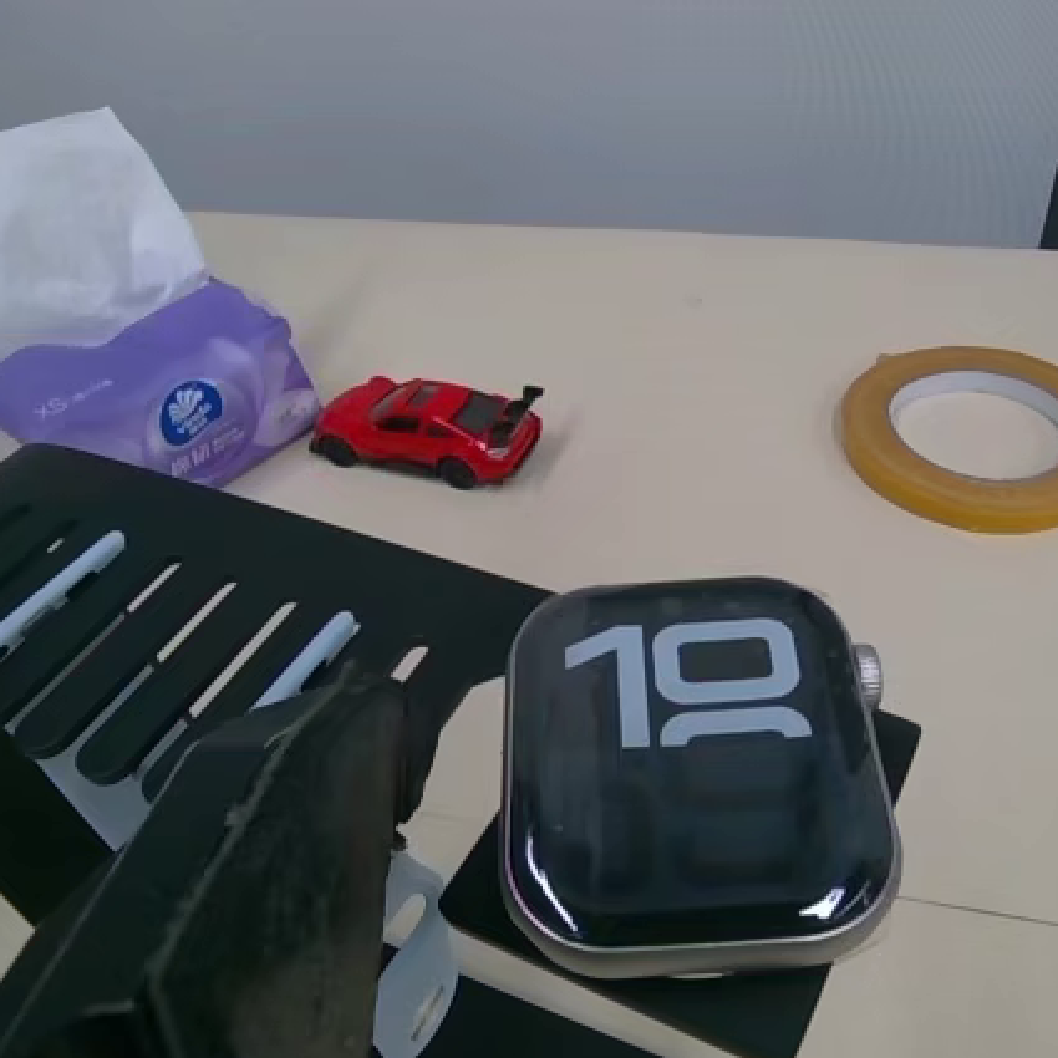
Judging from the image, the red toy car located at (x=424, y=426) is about 95 mm long.
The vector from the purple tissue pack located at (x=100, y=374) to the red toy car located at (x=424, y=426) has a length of 120 mm.
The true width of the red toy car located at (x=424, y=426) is 38 mm.
